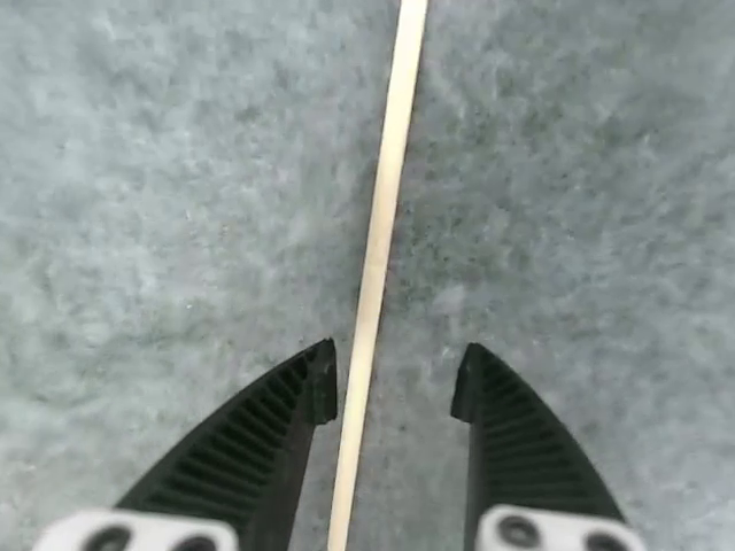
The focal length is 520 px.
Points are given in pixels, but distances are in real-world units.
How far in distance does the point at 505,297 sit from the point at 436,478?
0.196ft

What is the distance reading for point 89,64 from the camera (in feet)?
0.418

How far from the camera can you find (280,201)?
136mm

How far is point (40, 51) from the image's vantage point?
12.6 centimetres

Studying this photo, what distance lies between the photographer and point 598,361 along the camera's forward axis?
0.489 ft

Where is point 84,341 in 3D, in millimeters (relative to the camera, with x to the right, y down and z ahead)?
(-82, 18, 145)

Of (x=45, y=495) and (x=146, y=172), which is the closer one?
(x=146, y=172)

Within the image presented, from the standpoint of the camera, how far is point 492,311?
0.145 metres

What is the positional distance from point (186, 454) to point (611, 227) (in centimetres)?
11.7

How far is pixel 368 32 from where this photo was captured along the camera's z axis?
126 mm

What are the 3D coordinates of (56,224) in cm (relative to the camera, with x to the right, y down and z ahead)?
(-8.5, -1.4, 13.7)

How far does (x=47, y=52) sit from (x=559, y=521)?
0.490 feet

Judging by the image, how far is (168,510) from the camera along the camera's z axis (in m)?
0.078

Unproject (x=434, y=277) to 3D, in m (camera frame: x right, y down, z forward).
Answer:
(0.016, 0.000, 0.142)

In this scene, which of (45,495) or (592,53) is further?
(45,495)

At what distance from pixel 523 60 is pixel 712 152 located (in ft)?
0.183

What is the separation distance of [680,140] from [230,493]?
5.26 inches

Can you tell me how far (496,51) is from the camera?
12.8 centimetres

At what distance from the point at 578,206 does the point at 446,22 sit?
0.058 meters

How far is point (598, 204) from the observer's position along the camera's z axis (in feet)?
0.453
